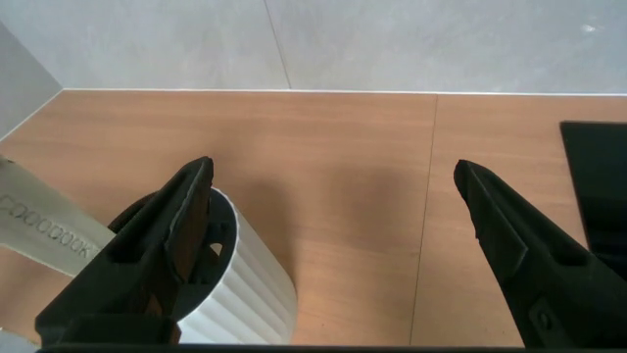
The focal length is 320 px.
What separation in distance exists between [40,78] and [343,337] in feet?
3.708

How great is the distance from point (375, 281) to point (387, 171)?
0.200 metres

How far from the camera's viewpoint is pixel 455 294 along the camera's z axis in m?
0.405

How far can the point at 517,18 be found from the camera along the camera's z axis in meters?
0.527

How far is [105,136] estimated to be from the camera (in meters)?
0.812

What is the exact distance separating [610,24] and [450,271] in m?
0.466

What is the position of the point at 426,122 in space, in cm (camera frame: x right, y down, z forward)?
(22.3, -10.0, 62.0)

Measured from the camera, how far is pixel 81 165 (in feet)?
2.465

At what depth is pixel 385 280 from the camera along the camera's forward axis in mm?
434

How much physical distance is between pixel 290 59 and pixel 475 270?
21.57 inches

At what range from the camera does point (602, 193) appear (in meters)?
0.454

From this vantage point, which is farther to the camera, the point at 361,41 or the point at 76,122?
the point at 76,122

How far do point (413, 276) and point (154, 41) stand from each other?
30.39 inches

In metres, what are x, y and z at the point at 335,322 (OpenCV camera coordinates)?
(0.031, 0.190, 0.411)

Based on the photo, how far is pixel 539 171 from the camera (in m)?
0.500

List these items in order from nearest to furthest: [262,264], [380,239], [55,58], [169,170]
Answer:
[262,264] < [380,239] < [169,170] < [55,58]

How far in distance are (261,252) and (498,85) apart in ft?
1.887

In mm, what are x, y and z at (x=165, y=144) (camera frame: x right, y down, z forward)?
(-335, -68, 736)

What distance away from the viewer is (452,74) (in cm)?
63.6

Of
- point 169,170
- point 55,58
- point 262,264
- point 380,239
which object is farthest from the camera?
point 55,58

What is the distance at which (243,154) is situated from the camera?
0.661 metres

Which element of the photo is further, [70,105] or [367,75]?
[70,105]

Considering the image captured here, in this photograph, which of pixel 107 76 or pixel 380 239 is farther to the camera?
pixel 107 76
